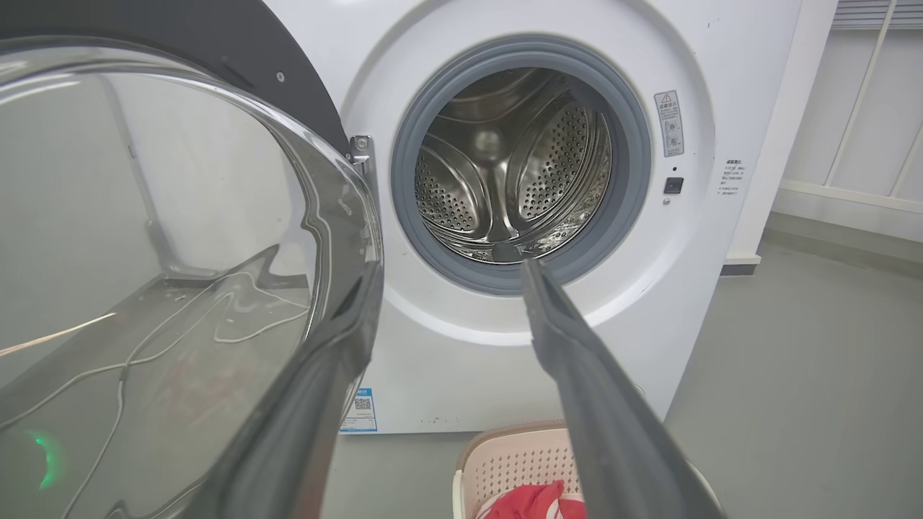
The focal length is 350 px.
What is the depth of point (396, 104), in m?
0.425
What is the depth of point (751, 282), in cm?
116.2
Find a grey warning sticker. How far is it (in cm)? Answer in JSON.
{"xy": [668, 101], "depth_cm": 43.0}
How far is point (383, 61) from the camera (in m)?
0.405
